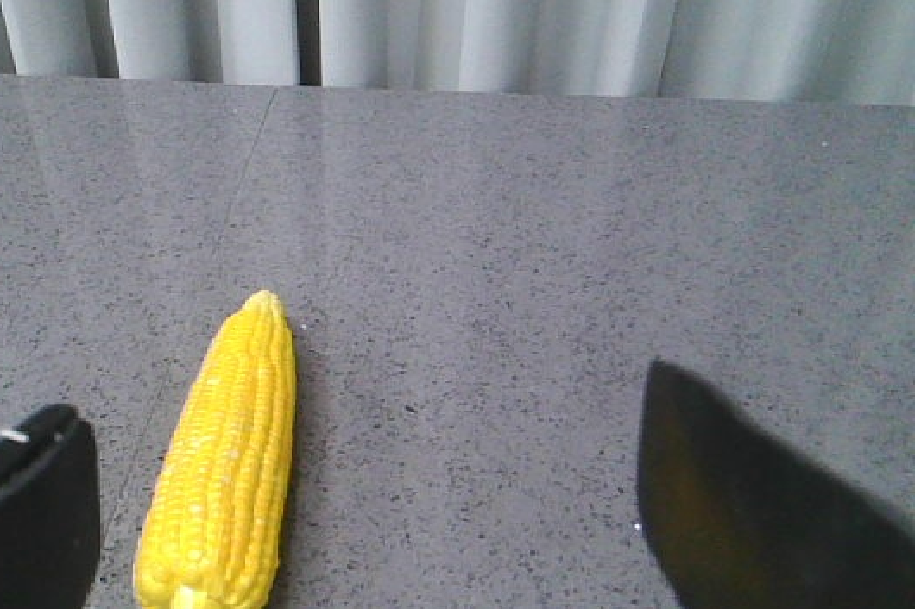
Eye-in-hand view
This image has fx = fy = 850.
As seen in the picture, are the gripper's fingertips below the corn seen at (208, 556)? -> No
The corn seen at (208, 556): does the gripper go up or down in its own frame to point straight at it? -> Down
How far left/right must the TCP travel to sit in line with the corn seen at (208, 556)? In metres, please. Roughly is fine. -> 0.05 m left
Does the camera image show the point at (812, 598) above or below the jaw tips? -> Below
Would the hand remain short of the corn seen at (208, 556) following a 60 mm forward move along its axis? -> Yes
